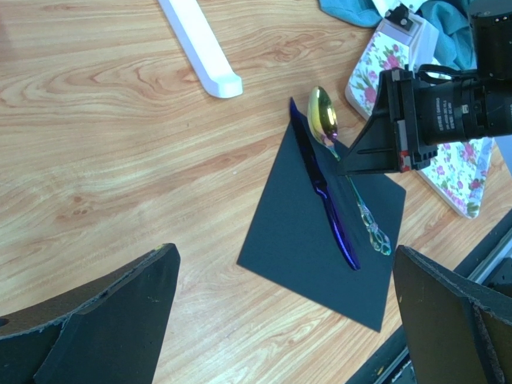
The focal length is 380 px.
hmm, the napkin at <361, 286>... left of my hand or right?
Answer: right
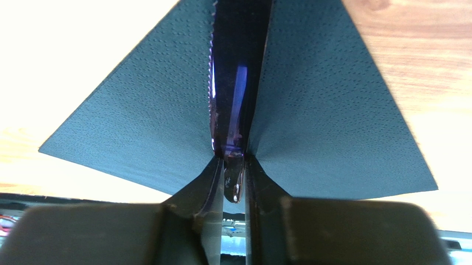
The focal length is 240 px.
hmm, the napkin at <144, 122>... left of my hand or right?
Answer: left
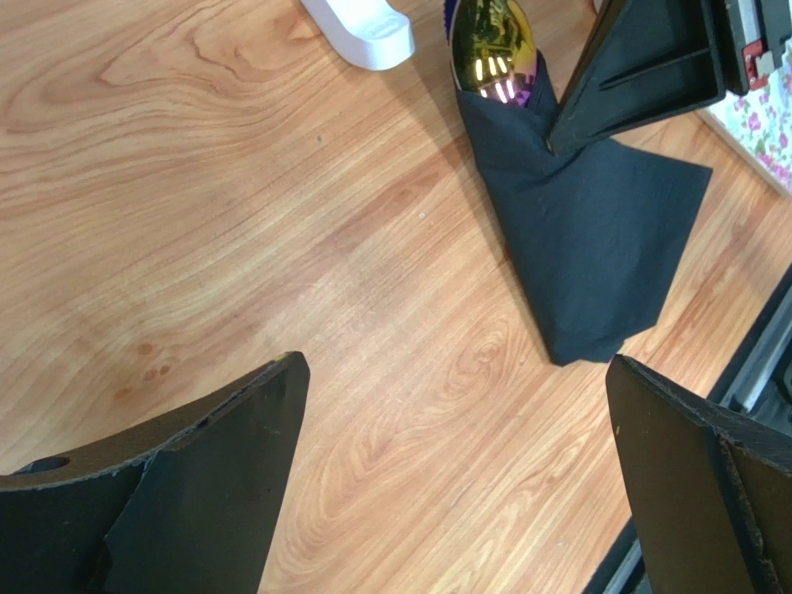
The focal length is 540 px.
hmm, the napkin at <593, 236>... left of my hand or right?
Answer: right
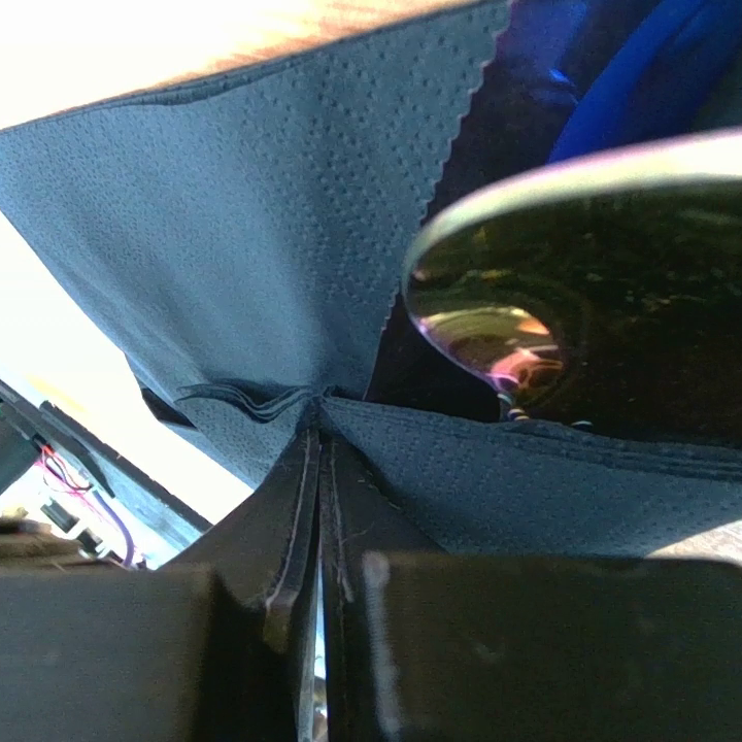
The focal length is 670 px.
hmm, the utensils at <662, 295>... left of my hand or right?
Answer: right
